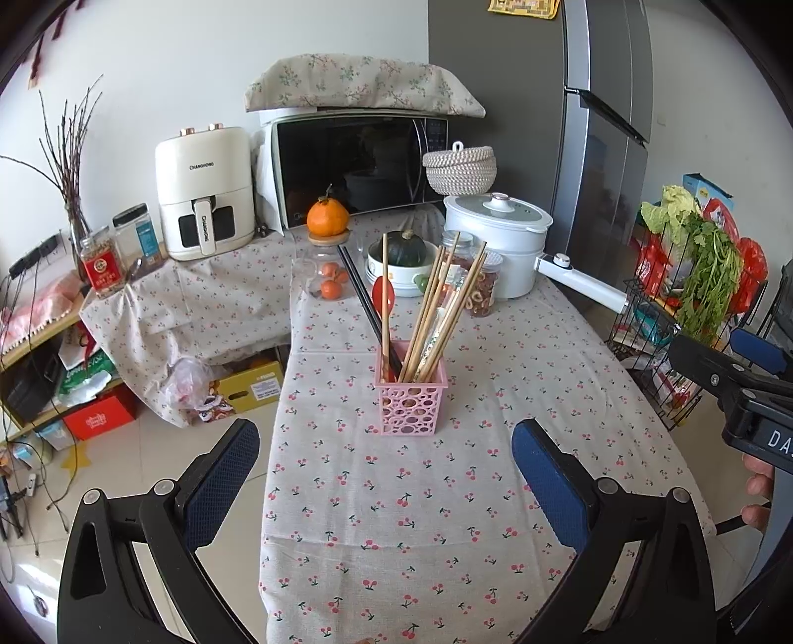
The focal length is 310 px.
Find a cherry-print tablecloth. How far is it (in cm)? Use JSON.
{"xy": [446, 496], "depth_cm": 30.6}
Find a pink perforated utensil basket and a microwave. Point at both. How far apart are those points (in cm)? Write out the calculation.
Pink perforated utensil basket: at (410, 402), depth ≈ 33.2 cm
Microwave: at (357, 164), depth ≈ 61.9 cm
Offset in the image plane ≈ 47.5 cm
Depth offset = 61.9 - 33.2 = 28.7 cm
Total distance = sqrt(offset in the image plane^2 + depth offset^2) = sqrt(47.5^2 + 28.7^2) = 55.5 cm
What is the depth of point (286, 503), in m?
0.29
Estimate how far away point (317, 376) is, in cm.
45.0
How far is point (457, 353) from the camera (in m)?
0.49
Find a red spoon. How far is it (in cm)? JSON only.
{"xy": [378, 291], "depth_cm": 35.7}
